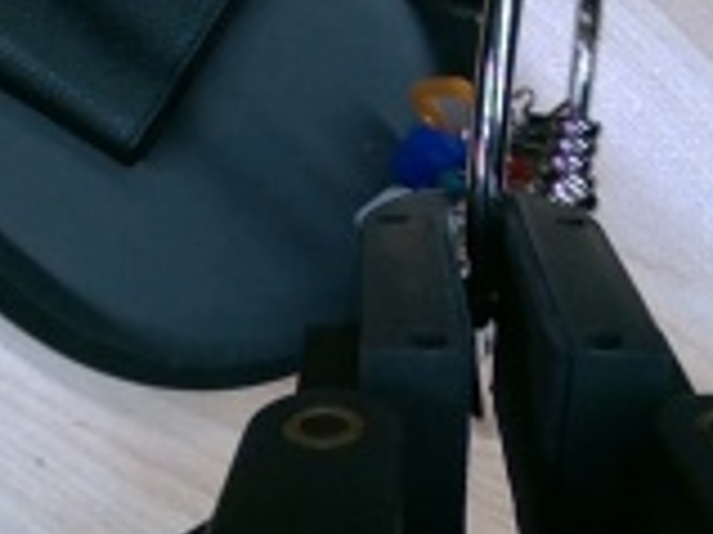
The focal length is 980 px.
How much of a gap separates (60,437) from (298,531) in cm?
24.3

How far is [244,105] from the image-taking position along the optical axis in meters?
0.284

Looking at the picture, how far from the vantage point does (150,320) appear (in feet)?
0.944

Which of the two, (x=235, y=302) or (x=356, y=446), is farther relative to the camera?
(x=235, y=302)

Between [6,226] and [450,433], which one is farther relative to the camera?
[6,226]

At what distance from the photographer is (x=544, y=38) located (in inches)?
11.54

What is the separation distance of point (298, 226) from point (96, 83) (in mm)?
69

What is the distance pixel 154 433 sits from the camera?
0.291 meters

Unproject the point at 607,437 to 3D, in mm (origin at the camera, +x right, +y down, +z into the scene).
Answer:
(21, 14, 80)

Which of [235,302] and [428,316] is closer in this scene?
[428,316]

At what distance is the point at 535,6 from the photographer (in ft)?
0.959

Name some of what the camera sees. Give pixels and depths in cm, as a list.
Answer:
- black oval tray (118, 244): 28.5 cm

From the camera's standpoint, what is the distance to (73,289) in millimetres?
286

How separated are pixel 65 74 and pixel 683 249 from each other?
191mm

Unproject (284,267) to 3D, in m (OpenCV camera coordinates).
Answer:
(-0.021, 0.000, 0.288)

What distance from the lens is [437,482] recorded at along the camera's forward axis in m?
0.085

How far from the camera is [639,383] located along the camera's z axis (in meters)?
0.079

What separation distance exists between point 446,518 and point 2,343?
0.229 metres
